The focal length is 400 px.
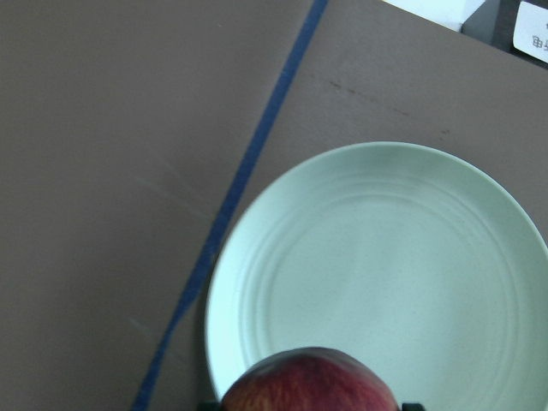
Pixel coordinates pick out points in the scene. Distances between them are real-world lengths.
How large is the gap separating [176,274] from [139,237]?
0.036m

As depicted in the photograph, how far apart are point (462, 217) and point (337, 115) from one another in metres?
0.114

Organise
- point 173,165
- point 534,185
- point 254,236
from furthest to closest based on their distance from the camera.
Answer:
point 534,185 → point 173,165 → point 254,236

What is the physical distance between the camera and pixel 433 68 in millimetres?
301

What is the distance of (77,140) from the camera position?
0.900 feet

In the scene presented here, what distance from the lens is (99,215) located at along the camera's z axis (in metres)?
0.269

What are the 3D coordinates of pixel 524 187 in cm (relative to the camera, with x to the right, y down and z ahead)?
(18.7, -1.3, 29.6)

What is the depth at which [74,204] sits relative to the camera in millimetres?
269

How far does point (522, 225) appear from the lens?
26.4cm

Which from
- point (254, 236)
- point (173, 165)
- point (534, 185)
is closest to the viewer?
point (254, 236)

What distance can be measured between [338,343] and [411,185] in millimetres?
118

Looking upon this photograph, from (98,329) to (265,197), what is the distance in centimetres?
14.1

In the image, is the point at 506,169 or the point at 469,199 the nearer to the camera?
the point at 469,199

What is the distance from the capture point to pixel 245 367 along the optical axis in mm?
250

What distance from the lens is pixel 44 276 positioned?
0.263 m

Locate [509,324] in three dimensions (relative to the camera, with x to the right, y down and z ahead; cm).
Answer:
(15.9, 8.1, 26.8)

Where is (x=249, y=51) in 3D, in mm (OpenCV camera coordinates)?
(-19, -112, 290)

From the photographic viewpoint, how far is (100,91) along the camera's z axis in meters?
0.279

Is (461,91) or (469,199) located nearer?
(469,199)

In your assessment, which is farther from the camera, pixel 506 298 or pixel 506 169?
pixel 506 169

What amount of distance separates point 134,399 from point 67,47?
24.6 centimetres

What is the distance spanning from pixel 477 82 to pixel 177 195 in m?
0.240

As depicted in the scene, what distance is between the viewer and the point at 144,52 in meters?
0.285
